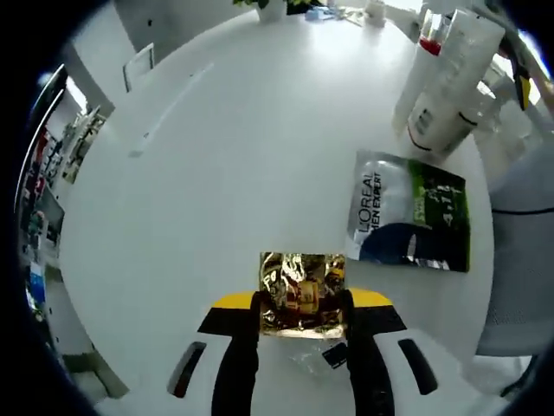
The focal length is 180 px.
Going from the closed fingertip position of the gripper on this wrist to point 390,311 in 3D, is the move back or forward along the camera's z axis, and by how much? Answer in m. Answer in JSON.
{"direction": "back", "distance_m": 0.053}

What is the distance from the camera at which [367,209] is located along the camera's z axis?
16.0cm

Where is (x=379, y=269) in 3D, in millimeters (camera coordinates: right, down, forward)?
(74, 50, 143)

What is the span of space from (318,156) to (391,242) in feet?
0.366

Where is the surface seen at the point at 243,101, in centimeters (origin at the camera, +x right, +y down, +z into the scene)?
(-7.5, -16.4, 22.7)

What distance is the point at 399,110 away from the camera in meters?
0.171

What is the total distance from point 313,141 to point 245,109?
115 millimetres

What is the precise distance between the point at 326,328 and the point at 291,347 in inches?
1.95

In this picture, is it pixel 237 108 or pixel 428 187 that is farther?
pixel 237 108

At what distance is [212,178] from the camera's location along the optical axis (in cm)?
18.7

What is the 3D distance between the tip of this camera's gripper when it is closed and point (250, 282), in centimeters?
4.5

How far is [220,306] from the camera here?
0.083 m

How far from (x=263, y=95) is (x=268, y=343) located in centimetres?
30.3

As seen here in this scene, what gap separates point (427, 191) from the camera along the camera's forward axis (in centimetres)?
15.7

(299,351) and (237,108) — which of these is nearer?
(299,351)

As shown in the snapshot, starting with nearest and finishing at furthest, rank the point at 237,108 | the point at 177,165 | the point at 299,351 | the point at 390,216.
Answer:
the point at 299,351 → the point at 390,216 → the point at 177,165 → the point at 237,108

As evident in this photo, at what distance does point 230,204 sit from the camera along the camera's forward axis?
17.5 centimetres

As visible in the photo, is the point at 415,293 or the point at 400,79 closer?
the point at 415,293

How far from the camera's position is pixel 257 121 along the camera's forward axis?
0.684 feet

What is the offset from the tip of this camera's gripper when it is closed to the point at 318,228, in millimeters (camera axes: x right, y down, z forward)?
(24, -37, 36)

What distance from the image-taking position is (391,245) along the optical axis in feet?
0.479

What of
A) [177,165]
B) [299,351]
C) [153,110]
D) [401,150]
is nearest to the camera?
[299,351]

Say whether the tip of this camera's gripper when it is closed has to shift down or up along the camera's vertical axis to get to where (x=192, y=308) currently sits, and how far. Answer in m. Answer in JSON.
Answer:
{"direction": "down", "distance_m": 0.045}

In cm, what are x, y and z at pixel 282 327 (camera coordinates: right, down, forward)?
(-0.8, 7.8, 10.8)

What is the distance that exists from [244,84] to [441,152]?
0.309 meters

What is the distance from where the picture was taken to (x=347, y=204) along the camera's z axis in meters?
0.164

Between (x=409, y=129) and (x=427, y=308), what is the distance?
0.180 m
